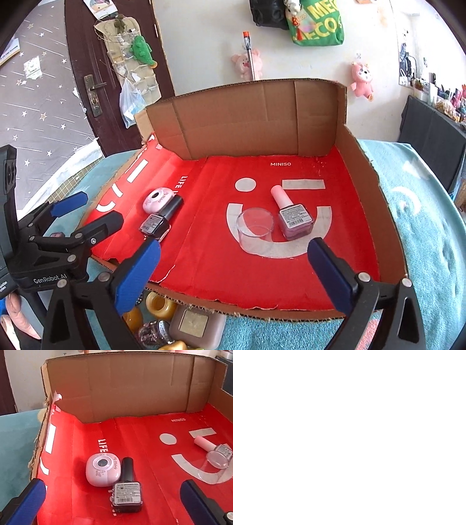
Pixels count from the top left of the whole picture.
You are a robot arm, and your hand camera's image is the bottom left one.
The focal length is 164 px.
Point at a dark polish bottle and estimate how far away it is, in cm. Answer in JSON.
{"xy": [127, 495], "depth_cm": 17.5}
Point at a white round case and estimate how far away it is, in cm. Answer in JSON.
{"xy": [103, 470], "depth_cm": 20.1}
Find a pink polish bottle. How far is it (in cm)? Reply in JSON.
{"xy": [209, 445], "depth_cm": 24.7}
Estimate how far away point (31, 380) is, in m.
1.216
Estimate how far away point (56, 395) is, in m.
0.255
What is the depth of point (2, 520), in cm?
5.9
